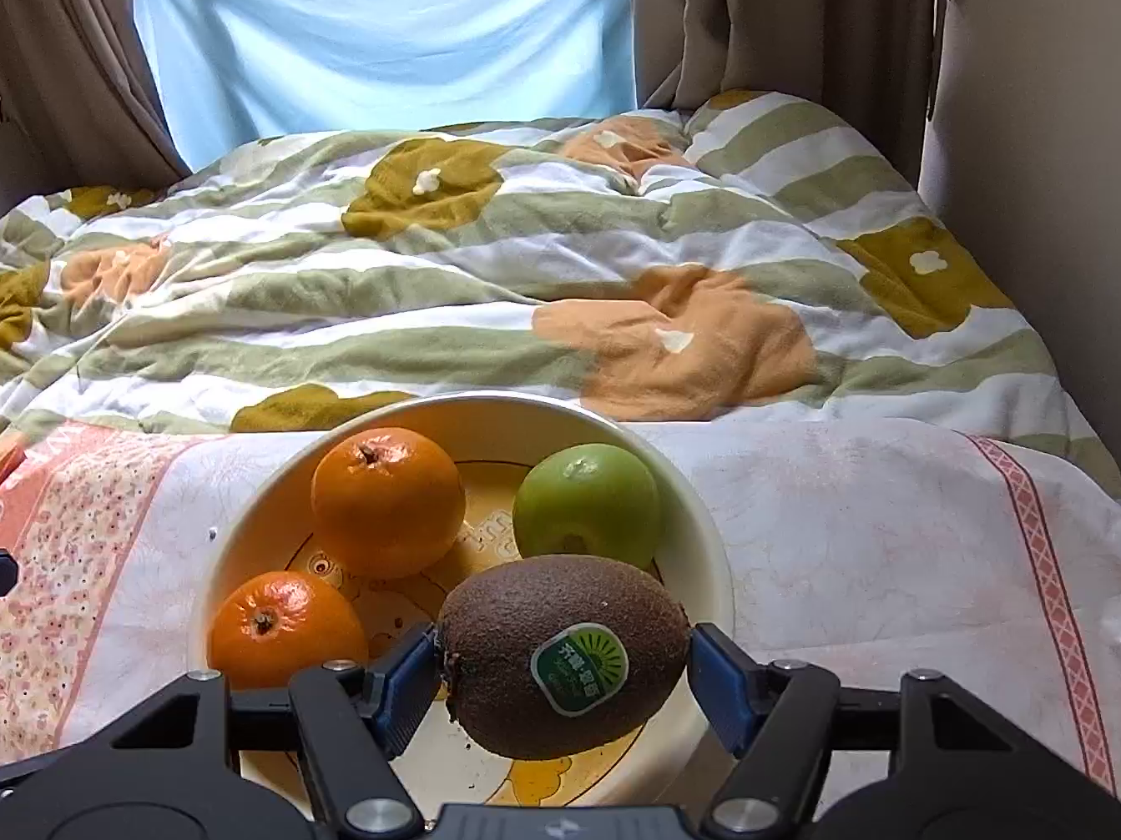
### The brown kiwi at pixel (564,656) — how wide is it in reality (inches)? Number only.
2.0

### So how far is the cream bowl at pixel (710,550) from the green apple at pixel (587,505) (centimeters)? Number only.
4.6

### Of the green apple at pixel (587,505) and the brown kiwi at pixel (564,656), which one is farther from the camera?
green apple

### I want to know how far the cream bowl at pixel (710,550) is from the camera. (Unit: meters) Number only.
0.211

